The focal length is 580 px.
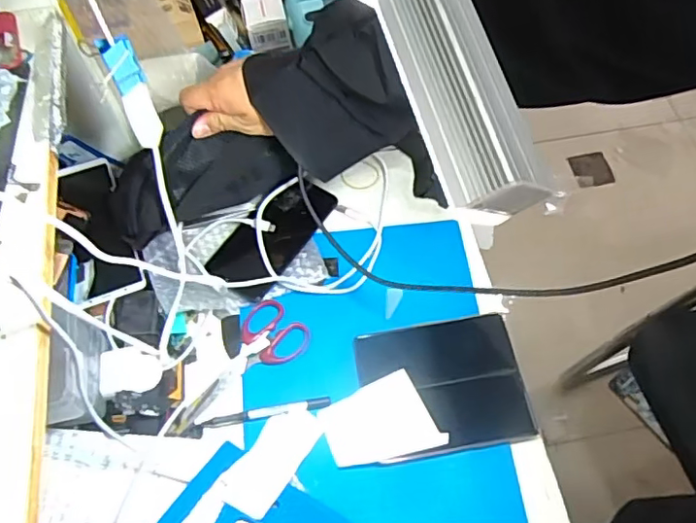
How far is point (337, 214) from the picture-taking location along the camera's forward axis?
0.67 meters

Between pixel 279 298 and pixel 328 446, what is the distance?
16.3cm

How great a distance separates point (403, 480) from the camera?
1.788 feet

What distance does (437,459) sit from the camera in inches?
21.83

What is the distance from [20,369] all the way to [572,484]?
1.24 m

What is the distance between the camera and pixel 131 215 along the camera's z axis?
57.1 cm

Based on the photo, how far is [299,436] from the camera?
55.7cm

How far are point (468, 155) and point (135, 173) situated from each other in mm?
440

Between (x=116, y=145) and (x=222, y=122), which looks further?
(x=116, y=145)

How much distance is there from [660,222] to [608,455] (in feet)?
2.37

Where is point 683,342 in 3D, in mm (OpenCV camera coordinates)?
(546, 132, 940)

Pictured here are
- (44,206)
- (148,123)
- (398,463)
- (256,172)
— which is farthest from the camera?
(256,172)

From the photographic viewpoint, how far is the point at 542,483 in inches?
21.36

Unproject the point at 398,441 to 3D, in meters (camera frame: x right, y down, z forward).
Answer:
(0.048, 0.170, 0.548)

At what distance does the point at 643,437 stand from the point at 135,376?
1201mm

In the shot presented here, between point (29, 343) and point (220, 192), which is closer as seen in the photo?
point (29, 343)

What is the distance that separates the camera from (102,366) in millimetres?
560

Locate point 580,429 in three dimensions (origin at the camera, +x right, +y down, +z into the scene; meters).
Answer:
(0.544, 0.391, 1.350)

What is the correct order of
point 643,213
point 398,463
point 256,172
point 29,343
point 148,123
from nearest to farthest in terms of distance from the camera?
point 29,343 → point 148,123 → point 398,463 → point 256,172 → point 643,213

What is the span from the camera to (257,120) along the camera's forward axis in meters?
0.55

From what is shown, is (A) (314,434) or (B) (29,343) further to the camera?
(A) (314,434)

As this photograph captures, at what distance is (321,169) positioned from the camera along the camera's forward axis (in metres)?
0.55

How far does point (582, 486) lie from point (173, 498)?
105.4cm
